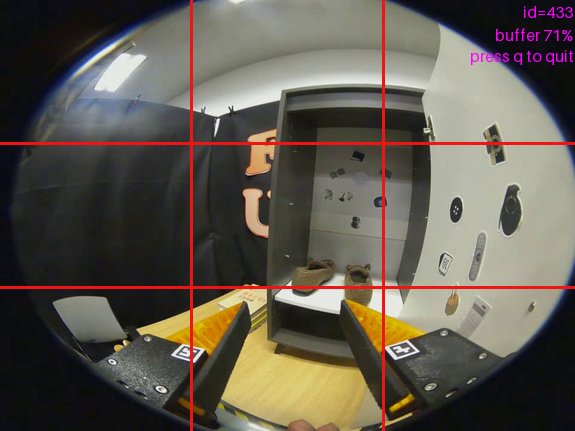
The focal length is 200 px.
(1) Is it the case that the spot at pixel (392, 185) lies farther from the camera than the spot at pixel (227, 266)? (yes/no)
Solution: no
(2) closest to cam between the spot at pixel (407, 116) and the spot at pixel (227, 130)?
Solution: spot at pixel (407, 116)
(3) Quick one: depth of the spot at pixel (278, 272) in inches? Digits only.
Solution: 19
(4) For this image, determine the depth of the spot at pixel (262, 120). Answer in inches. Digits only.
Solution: 42
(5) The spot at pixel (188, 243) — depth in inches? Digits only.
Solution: 41
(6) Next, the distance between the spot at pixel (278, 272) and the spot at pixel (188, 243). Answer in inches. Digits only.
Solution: 32
